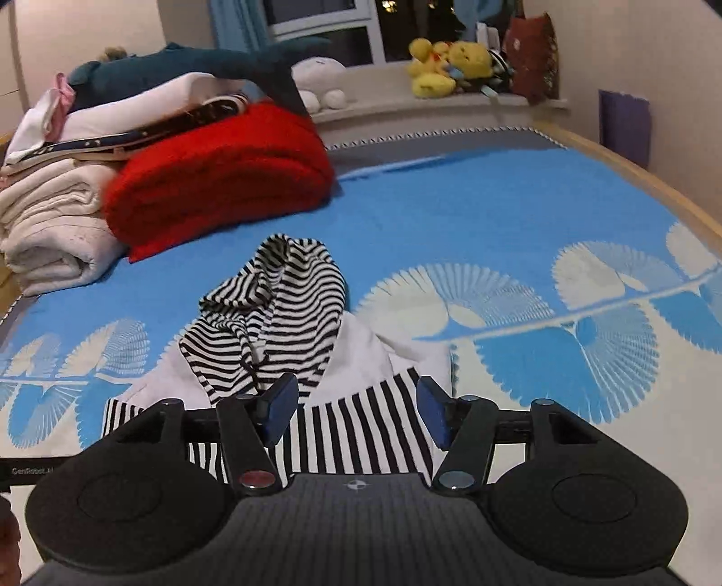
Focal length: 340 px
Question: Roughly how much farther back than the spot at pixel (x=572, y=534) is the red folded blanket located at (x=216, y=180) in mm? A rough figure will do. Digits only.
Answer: 611

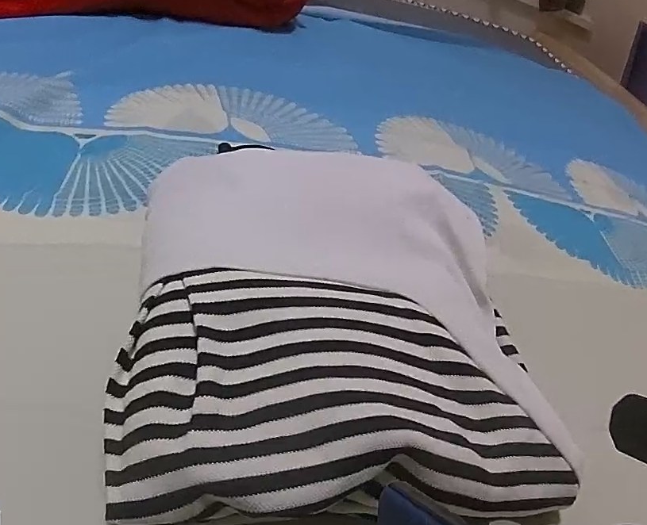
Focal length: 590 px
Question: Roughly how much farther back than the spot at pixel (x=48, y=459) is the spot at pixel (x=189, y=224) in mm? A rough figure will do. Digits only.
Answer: 76

